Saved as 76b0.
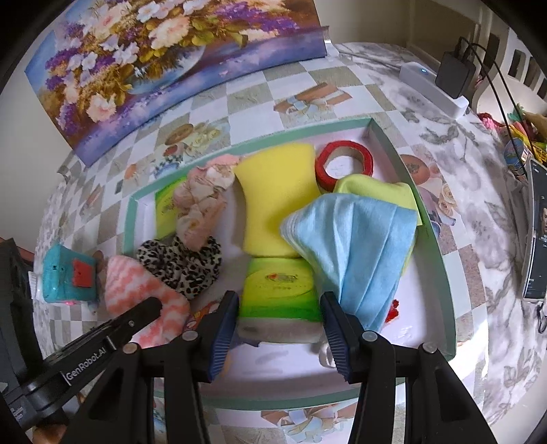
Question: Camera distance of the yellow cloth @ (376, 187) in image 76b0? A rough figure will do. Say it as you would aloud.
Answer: Twelve centimetres.

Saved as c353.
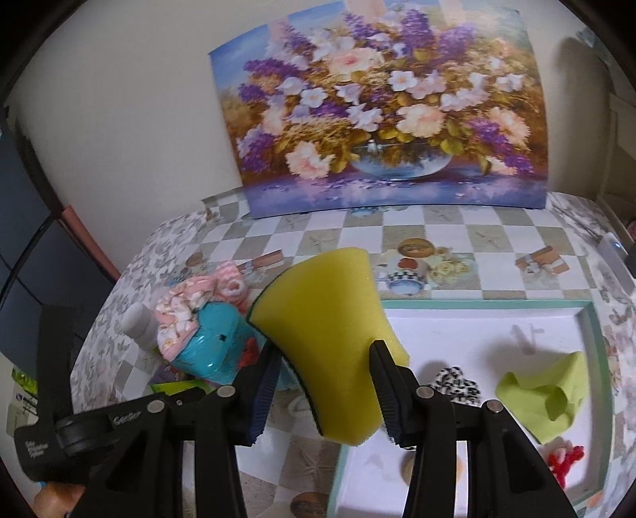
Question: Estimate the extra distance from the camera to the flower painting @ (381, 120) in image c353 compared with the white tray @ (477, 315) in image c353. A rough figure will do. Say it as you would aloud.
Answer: Nine centimetres.

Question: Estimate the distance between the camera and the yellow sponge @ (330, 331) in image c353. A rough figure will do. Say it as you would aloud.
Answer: Ten centimetres.

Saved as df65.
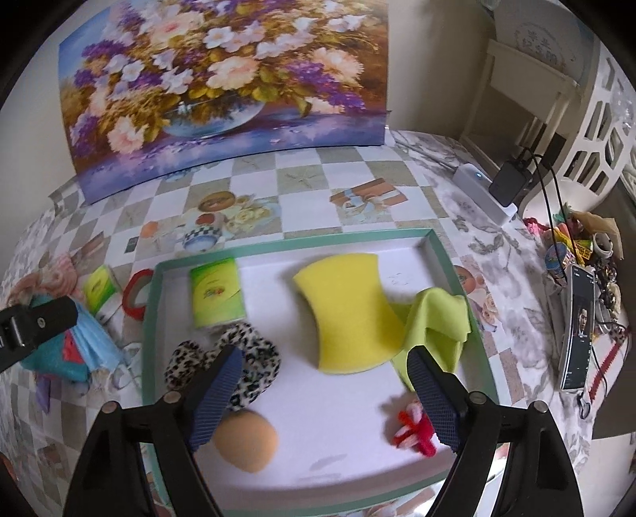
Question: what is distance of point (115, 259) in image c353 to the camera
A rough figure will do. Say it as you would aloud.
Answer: One hundred eleven centimetres.

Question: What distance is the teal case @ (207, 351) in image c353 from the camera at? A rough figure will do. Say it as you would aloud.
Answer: Twenty centimetres.

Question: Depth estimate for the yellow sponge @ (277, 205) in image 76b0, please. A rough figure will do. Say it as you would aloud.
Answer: Sixteen centimetres.

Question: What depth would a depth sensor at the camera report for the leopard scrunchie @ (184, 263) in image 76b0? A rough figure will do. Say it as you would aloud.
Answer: Seventeen centimetres.

